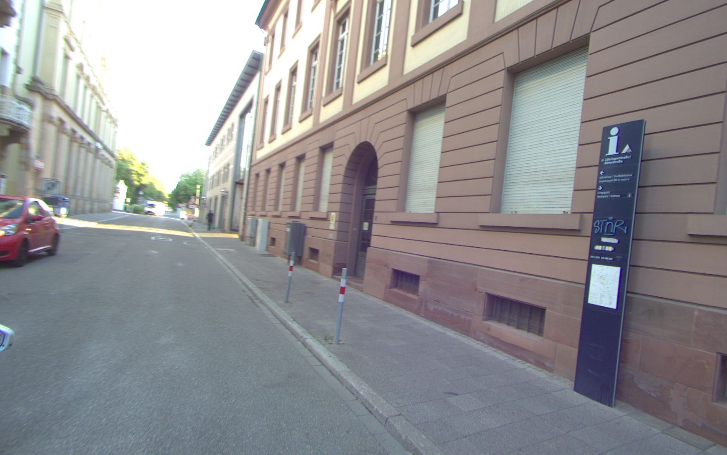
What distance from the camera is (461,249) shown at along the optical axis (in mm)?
6306

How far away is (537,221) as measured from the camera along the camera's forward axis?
4.98m

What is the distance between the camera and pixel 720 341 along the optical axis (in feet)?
10.7

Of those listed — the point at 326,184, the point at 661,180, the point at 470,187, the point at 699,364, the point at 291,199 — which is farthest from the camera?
the point at 291,199

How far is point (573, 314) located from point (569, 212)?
1280 mm

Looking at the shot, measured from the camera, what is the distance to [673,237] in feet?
12.1

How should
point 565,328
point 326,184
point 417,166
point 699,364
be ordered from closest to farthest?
point 699,364, point 565,328, point 417,166, point 326,184

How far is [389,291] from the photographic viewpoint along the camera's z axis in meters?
8.01

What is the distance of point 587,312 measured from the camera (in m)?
4.05

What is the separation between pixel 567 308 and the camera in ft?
14.8

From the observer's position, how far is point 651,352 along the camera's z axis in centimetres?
372

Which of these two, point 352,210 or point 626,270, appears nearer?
point 626,270

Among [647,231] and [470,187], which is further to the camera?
[470,187]

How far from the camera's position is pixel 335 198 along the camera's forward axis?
1128 centimetres

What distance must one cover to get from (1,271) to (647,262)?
10626 millimetres

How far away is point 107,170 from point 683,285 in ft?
176

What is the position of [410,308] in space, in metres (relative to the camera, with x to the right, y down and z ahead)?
(0.88, 1.32, 7.30)

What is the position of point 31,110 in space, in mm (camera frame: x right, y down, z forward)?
(-18223, -6690, 20416)

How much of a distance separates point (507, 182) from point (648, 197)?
6.92 feet

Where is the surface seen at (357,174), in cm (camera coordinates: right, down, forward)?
(-23, -177, 1098)

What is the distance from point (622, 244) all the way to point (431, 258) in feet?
11.4

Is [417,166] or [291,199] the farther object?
[291,199]

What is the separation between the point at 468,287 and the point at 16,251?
876 centimetres
